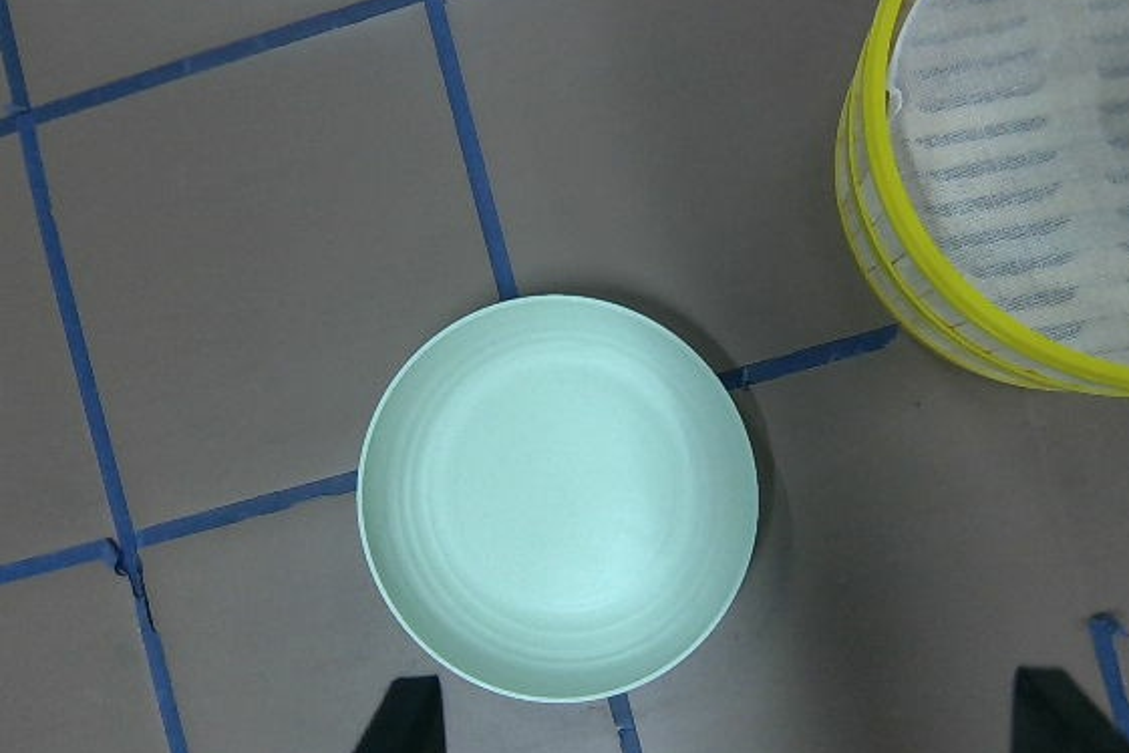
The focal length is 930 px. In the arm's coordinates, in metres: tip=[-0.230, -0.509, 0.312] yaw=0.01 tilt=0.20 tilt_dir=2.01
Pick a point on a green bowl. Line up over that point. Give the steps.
Green bowl: at (556, 472)
Spot straight below the gripper: (733, 521)
Offset right in the picture ≈ -0.091 m
Offset up in the picture ≈ 0.026 m
Picture right, in the arm's axes = (cos(yaw), sin(yaw)) = (cos(0.01), sin(0.01)) = (1.000, 0.010)
Picture up, in the arm's axes = (-sin(yaw), cos(yaw)) = (-0.010, 1.000)
Move = offset right * picture right + offset up * picture up = -0.091 * (1.000, 0.010) + 0.026 * (-0.010, 1.000) = (-0.091, 0.025) m
Goal = tip + move = (-0.230, -0.509) + (-0.091, 0.025) = (-0.321, -0.484) m
Distance to move = sqrt((-0.091)^2 + 0.025^2) = 0.094 m
Lined up before the move (within 0.02 m)? 0.094 >= 0.02, so no
